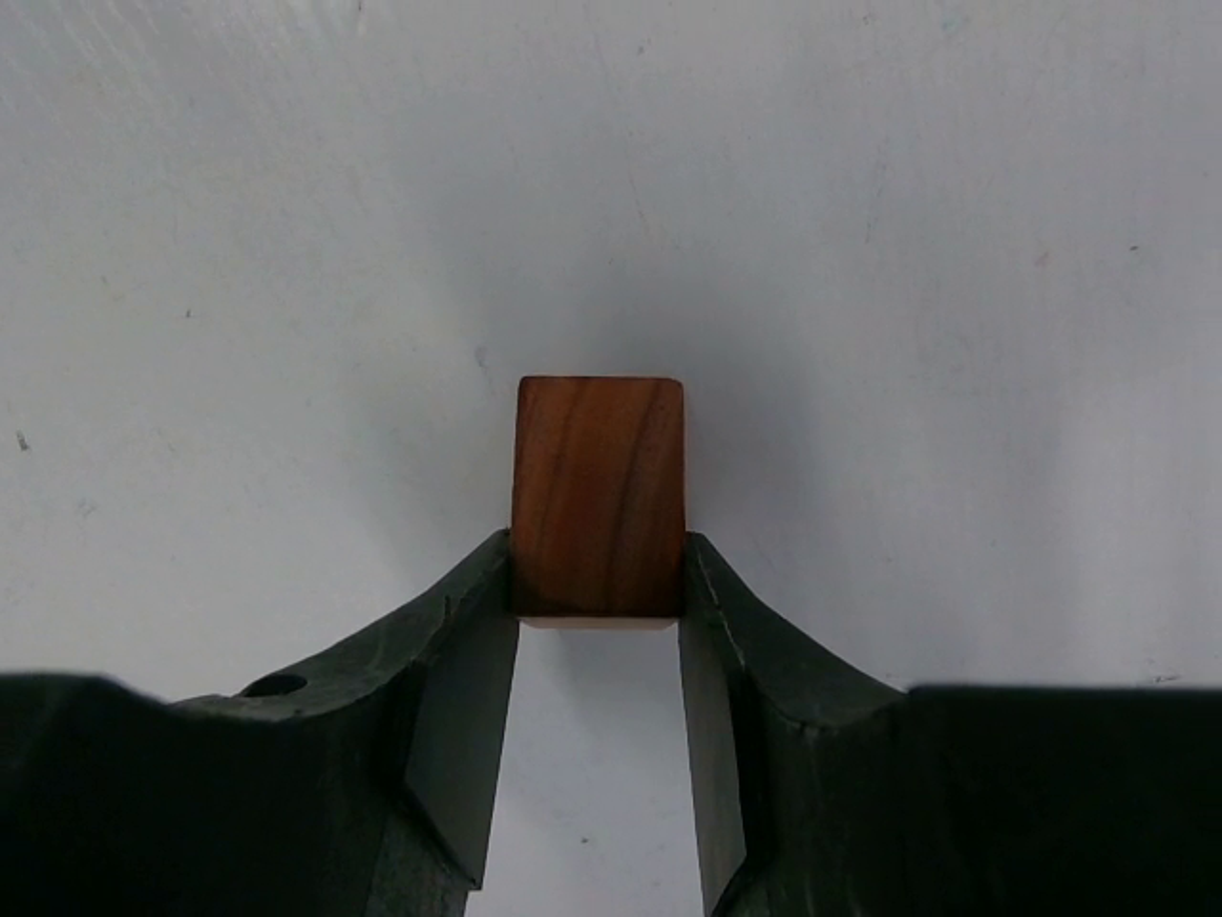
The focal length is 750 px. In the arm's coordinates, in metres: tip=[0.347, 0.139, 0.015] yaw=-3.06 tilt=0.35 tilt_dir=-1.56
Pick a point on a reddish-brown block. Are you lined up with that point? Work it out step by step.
Reddish-brown block: at (598, 499)
Spot straight below the gripper: (599, 547)
Gap right in the picture ≈ 0.000 m
Gap up in the picture ≈ 0.017 m
Picture right, in the arm's axes = (cos(yaw), sin(yaw)) = (cos(-3.06), sin(-3.06)) = (-0.997, -0.082)
Picture up, in the arm's axes = (-sin(yaw), cos(yaw)) = (0.082, -0.997)
Move = gap right × picture right + gap up × picture up = 0.000 × (-0.997, -0.082) + 0.017 × (0.082, -0.997) = (0.001, -0.017) m
New position = tip + move = (0.347, 0.139) + (0.001, -0.017) = (0.348, 0.122) m
Distance to move = √(0.001² + (-0.017)²) = 0.017 m
Lined up (within 0.02 m)? 0.017 < 0.02, so yes
